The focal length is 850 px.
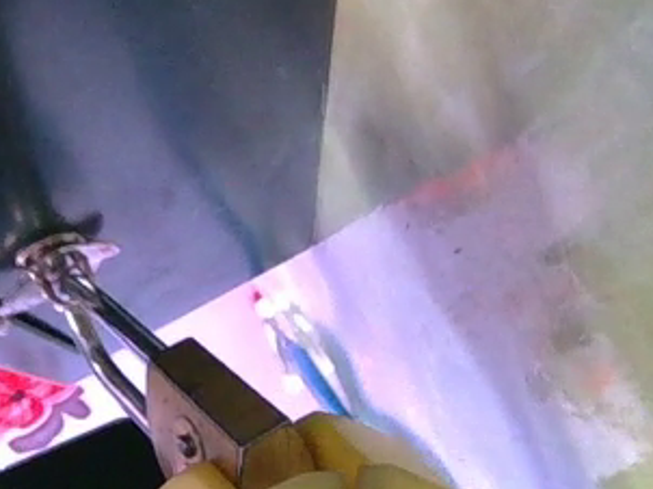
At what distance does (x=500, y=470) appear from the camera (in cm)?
17.8

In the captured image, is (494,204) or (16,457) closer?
(494,204)

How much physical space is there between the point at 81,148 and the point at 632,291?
3.10 inches

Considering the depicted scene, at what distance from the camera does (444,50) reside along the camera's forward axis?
9.3cm

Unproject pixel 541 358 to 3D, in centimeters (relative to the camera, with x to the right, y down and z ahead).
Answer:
(2.9, 1.5, 11.6)

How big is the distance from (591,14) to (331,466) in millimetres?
63

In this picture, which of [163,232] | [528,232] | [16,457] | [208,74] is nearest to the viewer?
[528,232]

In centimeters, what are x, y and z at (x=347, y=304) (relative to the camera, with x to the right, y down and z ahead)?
(0.6, 1.8, 26.2)

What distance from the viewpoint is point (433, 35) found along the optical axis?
0.306 ft

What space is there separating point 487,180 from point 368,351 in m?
0.173

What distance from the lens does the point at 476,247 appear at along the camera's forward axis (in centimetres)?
11.8

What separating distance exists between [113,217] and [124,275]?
33mm

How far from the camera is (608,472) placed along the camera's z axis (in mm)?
114

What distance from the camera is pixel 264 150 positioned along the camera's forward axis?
16.2 centimetres

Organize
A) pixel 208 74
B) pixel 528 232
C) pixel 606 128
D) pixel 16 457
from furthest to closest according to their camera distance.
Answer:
pixel 16 457 → pixel 208 74 → pixel 528 232 → pixel 606 128

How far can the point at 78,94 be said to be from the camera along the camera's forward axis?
10.7 cm

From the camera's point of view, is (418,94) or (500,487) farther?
(500,487)

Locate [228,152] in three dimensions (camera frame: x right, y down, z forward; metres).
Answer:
(-0.018, -0.017, 0.152)

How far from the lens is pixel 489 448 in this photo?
0.577ft

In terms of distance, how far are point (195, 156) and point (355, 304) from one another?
0.107 m

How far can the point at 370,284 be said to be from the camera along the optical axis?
8.15 inches

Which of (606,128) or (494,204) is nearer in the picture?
(606,128)
